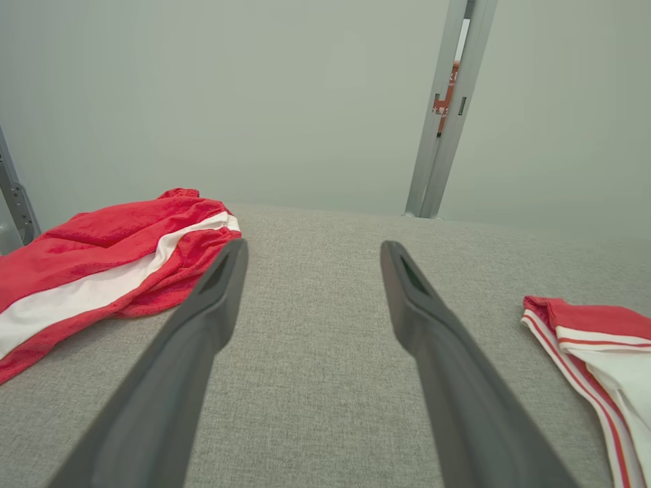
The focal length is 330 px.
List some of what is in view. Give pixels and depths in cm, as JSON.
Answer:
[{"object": "cushion", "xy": [314, 380], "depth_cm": 22.7}]

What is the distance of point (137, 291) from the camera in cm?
25.4

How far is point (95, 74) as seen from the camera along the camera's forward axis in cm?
62.9

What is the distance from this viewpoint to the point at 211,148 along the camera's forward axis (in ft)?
2.328

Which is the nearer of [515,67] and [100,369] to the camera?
[100,369]

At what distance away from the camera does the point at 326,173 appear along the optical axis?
73.9 centimetres

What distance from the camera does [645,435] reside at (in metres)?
0.213

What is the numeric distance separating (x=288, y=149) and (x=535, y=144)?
20.24 inches

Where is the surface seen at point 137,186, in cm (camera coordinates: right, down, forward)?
(-45.5, -13.9, 76.0)

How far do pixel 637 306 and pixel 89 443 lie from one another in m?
0.436

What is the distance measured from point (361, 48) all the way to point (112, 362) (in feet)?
2.081

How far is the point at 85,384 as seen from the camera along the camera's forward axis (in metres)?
0.208

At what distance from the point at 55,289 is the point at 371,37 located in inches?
24.72

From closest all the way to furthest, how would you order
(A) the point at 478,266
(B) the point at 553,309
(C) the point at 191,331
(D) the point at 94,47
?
(C) the point at 191,331 < (B) the point at 553,309 < (A) the point at 478,266 < (D) the point at 94,47

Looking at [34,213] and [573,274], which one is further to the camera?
[34,213]

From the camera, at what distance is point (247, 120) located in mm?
679

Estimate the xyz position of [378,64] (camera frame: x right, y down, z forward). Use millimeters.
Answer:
(101, -343, 623)

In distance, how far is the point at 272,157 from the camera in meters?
0.720
